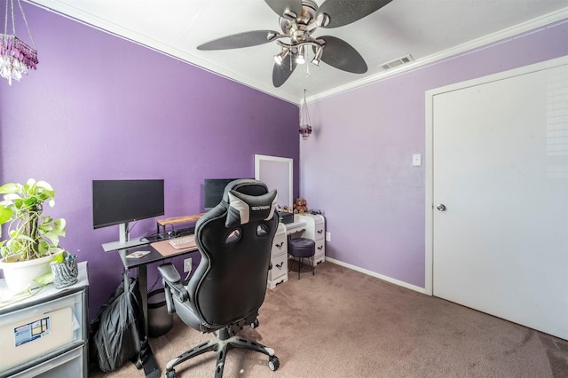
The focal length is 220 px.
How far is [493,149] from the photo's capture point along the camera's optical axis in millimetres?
1998

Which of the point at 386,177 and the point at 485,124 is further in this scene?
the point at 386,177

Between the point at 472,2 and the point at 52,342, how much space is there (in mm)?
3472

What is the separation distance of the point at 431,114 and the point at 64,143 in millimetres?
3329

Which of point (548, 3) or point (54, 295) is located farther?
point (548, 3)

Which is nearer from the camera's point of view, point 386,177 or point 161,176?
point 161,176

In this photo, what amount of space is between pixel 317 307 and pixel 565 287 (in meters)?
1.98

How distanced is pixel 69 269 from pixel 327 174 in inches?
113

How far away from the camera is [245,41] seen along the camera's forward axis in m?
1.49

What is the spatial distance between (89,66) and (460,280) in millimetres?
3858

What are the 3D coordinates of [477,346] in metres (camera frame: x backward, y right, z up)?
(-1.66, 1.46, -1.19)

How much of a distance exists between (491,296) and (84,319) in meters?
3.20

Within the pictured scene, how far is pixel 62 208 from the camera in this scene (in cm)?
164

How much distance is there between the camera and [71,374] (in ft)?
4.23

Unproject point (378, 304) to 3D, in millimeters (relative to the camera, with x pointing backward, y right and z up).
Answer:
(-2205, 952, -1166)

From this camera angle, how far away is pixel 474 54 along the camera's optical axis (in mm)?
2080

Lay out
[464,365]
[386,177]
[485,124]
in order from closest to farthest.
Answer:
[464,365] < [485,124] < [386,177]

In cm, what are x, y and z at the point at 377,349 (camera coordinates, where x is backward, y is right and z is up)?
(-163, 70, -119)

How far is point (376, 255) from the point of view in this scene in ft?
9.23

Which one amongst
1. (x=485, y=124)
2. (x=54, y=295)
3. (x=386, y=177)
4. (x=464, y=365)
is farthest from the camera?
(x=386, y=177)

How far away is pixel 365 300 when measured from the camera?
2.29 meters

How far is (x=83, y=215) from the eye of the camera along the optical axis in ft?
5.63

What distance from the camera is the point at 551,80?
1.74m
